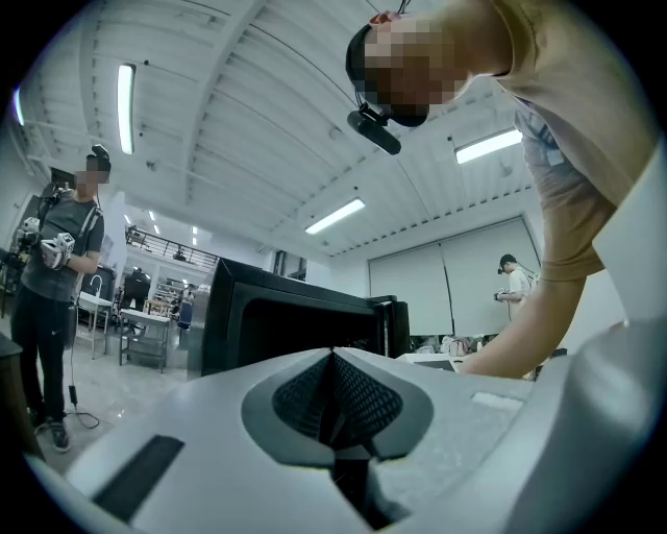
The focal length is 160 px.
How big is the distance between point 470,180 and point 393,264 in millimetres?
2286

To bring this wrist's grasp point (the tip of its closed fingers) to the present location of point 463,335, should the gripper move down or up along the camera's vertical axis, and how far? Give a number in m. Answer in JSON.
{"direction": "down", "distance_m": 1.214}

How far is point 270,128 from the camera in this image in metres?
1.338

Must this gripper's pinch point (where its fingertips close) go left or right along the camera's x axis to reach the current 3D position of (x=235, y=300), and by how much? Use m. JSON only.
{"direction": "left", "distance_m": 0.106}

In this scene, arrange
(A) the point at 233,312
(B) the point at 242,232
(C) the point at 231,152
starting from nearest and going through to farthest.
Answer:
(A) the point at 233,312, (C) the point at 231,152, (B) the point at 242,232

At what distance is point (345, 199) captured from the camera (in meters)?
2.458

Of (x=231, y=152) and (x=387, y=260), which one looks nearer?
(x=231, y=152)

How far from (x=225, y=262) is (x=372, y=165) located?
6.749 ft

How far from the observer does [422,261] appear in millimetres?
3123

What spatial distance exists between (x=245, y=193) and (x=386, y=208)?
7.915ft

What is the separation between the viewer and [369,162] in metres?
1.692

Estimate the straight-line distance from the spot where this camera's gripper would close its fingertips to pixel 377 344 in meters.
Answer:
0.312

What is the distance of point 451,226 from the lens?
261.6 cm

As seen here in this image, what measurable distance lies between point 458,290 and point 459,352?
1150mm

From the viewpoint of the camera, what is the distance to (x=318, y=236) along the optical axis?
140.66 inches

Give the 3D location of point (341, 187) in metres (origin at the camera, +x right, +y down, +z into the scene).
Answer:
(0.120, -1.150, 2.086)

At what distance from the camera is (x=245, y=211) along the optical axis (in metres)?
2.685

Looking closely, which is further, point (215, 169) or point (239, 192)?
point (239, 192)

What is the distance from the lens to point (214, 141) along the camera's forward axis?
1343 mm

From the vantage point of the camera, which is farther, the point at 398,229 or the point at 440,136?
the point at 398,229

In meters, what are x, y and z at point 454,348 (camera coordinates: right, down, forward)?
(2.118, 1.401, 2.159)

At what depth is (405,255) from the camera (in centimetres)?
338.8

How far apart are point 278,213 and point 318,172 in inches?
40.89

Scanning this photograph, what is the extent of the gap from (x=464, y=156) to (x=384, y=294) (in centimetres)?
302.5

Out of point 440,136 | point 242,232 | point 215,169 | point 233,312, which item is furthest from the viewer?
point 242,232

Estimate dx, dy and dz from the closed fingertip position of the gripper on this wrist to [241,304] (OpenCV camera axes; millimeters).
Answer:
(-101, -17, 36)

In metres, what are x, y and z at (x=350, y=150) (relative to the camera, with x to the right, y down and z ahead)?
(0.216, -1.427, 1.646)
